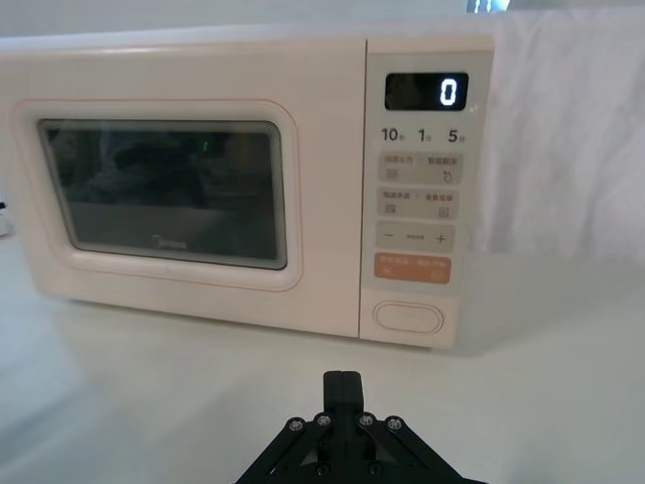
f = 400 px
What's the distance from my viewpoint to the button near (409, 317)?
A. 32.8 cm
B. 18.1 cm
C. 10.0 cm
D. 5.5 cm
A
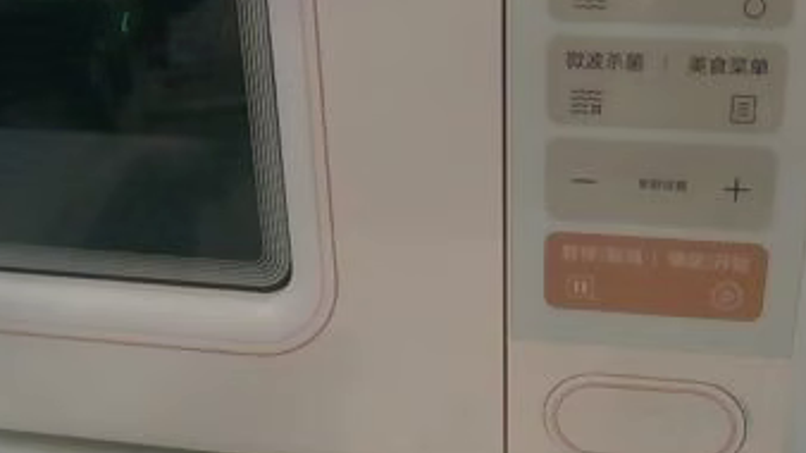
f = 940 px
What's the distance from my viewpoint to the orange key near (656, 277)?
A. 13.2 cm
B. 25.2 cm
B
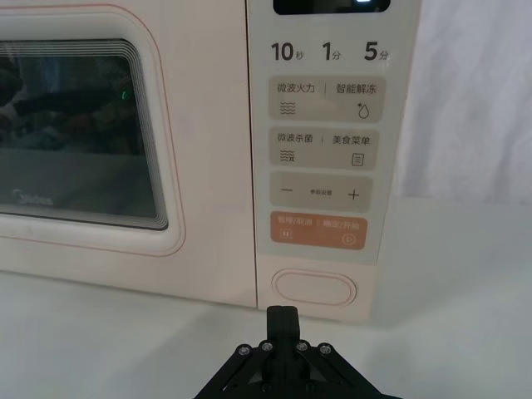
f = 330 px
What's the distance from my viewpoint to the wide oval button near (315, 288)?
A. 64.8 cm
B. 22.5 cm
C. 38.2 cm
B
